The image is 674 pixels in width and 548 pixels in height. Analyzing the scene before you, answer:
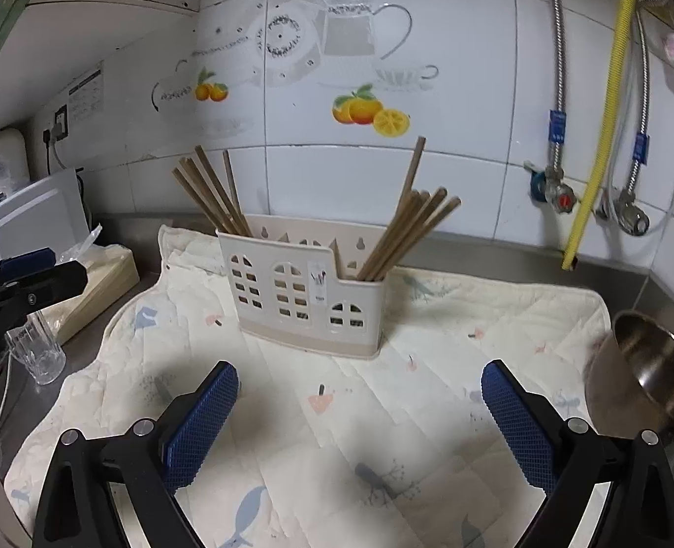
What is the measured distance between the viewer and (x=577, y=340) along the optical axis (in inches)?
13.04

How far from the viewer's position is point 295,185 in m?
0.42

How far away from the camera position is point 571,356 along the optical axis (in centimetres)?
31.6

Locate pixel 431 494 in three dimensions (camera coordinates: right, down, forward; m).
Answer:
(0.076, 0.187, 0.198)

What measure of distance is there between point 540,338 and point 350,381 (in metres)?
0.27

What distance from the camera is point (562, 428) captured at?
0.190ft

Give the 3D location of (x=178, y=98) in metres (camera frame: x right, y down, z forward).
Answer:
(-0.263, -0.285, 0.384)

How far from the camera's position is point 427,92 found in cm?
31.1

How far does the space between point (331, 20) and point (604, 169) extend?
402 mm

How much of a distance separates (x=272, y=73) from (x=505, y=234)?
393mm

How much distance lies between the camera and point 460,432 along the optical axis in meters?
0.25

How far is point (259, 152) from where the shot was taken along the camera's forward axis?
40.5cm

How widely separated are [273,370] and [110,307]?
36.6 cm

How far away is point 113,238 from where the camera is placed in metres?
0.54

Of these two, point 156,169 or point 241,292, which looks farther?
point 156,169

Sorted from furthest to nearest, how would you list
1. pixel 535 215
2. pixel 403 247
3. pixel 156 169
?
pixel 156 169 → pixel 535 215 → pixel 403 247

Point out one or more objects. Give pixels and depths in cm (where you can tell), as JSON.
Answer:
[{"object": "glass", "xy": [38, 353]}, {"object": "tiled wall", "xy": [456, 42], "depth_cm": 26.6}]

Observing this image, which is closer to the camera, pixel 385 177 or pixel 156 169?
pixel 385 177
